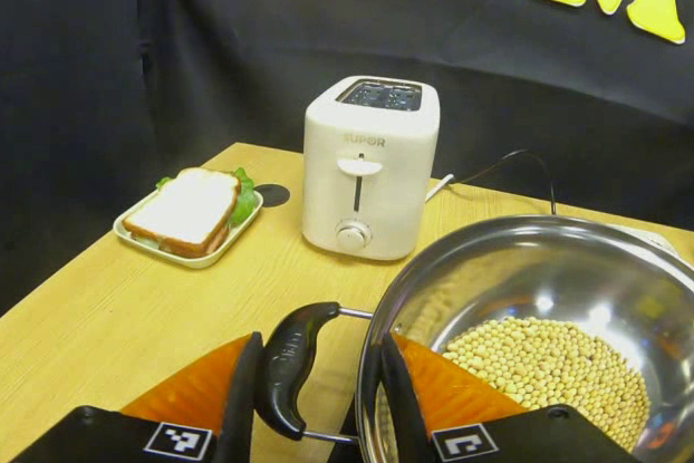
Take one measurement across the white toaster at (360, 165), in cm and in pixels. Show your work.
True size ~ 11.0 cm
Opposite edges: (305, 159), (431, 174)
Size in pixels = sqrt((431 - 305)**2 + (174 - 159)**2) = 127 px
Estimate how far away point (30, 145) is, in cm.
42.7
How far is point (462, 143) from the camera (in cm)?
57.0
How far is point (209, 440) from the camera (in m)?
0.064
